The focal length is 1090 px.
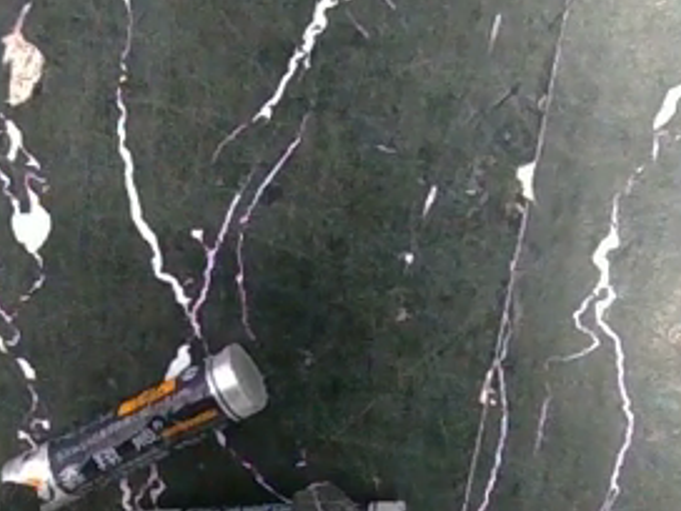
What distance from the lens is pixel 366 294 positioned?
0.15 meters

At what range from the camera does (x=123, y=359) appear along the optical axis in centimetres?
15.8

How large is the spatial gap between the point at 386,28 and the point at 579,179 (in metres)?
0.03

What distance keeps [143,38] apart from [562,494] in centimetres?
8.6

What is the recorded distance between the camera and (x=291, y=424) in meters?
0.16

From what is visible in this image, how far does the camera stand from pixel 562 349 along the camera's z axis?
15.2 cm

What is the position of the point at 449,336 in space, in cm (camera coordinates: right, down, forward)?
(1.5, 1.2, 15.3)

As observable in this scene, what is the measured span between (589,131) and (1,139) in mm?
79

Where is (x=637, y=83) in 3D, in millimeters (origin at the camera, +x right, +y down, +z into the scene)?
(36, -21, 142)

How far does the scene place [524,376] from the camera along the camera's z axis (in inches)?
6.03

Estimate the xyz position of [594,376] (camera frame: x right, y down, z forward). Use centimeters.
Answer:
(3.4, 1.7, 15.2)

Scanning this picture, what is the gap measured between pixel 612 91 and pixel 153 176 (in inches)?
2.38

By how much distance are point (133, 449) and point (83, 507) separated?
2.1 centimetres

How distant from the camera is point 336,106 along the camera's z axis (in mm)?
146

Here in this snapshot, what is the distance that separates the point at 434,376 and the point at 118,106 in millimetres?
57

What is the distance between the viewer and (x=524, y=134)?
145mm

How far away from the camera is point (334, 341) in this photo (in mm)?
154

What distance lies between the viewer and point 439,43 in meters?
0.14
